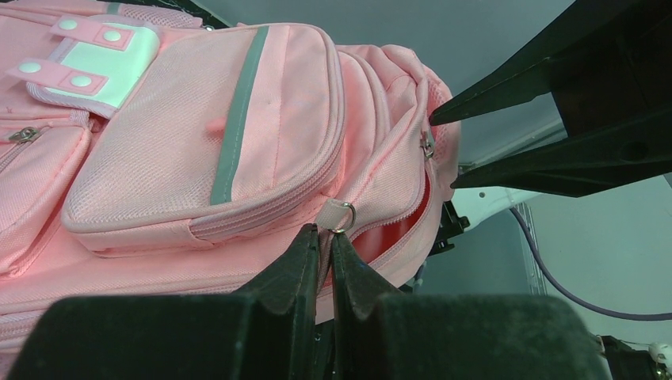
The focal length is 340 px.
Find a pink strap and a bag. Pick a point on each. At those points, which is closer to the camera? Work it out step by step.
Pink strap: at (82, 29), depth: about 27.4 cm
Bag: at (196, 138), depth: about 18.5 cm
Depths: 18.5 < 27.4
Answer: bag
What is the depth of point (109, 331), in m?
0.031
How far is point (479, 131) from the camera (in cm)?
71.1
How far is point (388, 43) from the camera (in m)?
0.564
